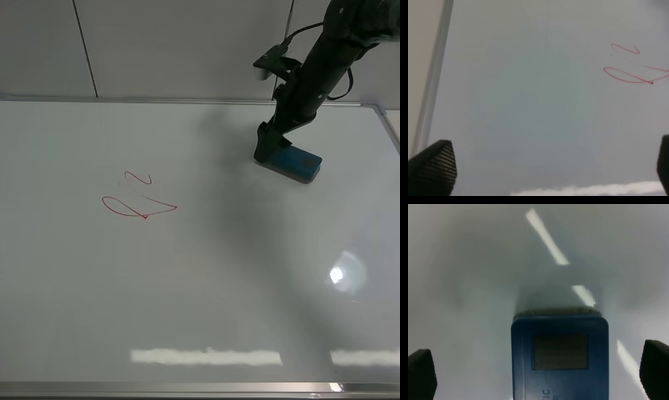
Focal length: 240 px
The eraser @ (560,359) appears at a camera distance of 13.2 cm.
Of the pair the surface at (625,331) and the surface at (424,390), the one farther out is the surface at (625,331).
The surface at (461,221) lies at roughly 14.7 cm from the camera.
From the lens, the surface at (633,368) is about 15.2 cm away.
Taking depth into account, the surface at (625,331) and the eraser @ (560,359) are 4.7 cm apart.
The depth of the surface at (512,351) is 13.3 cm.
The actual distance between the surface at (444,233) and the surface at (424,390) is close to 9.1 cm.
